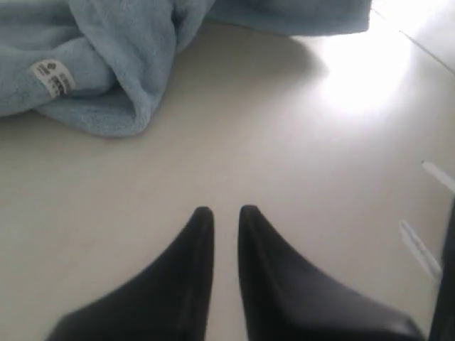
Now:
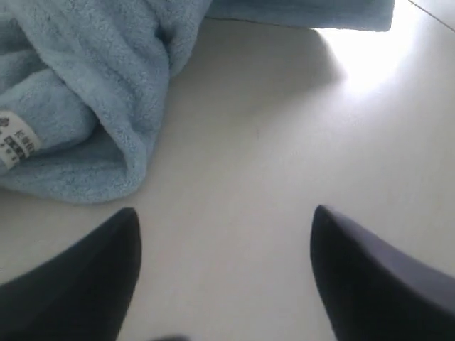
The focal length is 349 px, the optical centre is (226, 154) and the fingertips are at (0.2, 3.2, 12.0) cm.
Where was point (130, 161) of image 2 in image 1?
[137, 109]
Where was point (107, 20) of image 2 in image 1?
[132, 4]
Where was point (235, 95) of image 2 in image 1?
[229, 81]
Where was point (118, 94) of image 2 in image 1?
[133, 61]
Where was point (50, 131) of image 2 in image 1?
[82, 78]
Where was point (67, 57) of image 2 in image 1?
[97, 29]
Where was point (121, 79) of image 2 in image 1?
[137, 51]
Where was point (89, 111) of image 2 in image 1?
[111, 70]
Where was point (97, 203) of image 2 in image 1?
[111, 137]
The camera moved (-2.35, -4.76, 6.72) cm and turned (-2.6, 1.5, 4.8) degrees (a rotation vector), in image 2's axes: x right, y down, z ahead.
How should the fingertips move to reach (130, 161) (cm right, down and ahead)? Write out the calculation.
Match in image 1: (137, 109)
Lens distortion: small
With the camera's turn undone = (137, 109) rotated by (2.6, -1.5, -4.8) degrees = (122, 101)
Disparity in y = 101 − 161 = -60 px
Pixels from centre = 101 − 154 = -53 px
Depth = (focal length × move down − pixels from centre × move ahead) / disparity = (349 × (-4.76) − (-53) × 6.72) / (-60) = (-1661.24 − (-356.16)) / (-60) = -1305.08 / (-60) = 21.8 cm
Right of the camera = (x − centre x) × depth / focal length = (130 − 226) × 21.8 / 349 = -6.0 cm
Down from the camera = (y − centre y) × depth / focal length = (161 − 154) × 21.8 / 349 = 0.4 cm
From the fingertips = (right, down, depth) − fingertips = (-6.0, 0.4, 21.8) − (0.2, 3.2, 12.0) = (-6.2, -2.8, 9.8) cm
Between the fingers? no
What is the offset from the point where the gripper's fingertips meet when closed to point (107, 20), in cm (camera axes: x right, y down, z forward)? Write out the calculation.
Match in image 1: (132, 4)
Lens distortion: small
With the camera's turn undone = (132, 4) rotated by (2.6, -1.5, -4.8) degrees = (107, -7)
Disparity in y = -7 − 20 = -27 px
Pixels from centre = -7 − 154 = -161 px
Depth = (focal length × move down − pixels from centre × move ahead) / disparity = (349 × (-4.76) − (-161) × 6.72) / (-27) = (-1661.24 − (-1081.92)) / (-27) = -579.32 / (-27) = 21.5 cm
Right of the camera ≈ -7.2 cm
Down from the camera ≈ -8.1 cm
From the fingertips = (right, down, depth) − fingertips = (-7.2, -8.1, 21.5) − (0.2, 3.2, 12.0) = (-7.4, -11.3, 9.5) cm
Between the fingers? no
